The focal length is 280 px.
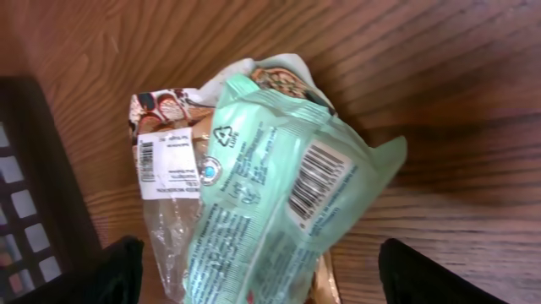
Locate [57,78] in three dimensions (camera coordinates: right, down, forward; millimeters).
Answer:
(-218, -75, 280)

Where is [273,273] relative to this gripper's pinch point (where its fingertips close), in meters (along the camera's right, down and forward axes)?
(0.002, 0.012, 0.009)

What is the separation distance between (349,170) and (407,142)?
0.126 feet

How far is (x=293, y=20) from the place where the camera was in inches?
4.97

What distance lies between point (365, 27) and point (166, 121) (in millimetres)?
117

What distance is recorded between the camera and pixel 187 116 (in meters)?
0.15

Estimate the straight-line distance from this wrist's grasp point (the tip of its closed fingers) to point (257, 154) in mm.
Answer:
37

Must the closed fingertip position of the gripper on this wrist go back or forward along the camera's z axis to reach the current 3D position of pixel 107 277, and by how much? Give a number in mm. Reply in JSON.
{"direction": "back", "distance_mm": 20}

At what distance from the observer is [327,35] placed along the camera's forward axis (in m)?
0.12

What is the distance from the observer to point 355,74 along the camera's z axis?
0.383 feet

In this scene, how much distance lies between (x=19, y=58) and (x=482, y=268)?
463 mm

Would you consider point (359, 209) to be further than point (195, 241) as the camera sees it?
No

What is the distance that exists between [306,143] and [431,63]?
2.18 inches

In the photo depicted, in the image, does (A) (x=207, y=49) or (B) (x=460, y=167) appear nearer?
(B) (x=460, y=167)

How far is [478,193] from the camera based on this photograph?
4.03 inches

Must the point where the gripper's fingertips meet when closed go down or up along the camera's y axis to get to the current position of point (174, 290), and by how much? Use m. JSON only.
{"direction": "down", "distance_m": 0.053}

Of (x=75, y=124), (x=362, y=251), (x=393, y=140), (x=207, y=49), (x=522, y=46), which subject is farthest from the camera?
(x=75, y=124)

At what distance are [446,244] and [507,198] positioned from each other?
29 mm

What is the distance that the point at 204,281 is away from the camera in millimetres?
123

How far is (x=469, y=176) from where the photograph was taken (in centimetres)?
10.3

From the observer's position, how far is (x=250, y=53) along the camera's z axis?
143 mm

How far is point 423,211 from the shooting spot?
115 millimetres

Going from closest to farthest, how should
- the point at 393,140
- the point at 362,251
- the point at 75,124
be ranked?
the point at 393,140
the point at 362,251
the point at 75,124

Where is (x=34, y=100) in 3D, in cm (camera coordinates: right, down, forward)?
(-25.8, -5.5, 29.9)

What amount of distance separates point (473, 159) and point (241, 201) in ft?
0.29

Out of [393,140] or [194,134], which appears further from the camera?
[194,134]

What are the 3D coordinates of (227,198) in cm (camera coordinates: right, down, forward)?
(-1.7, 2.0, 11.5)
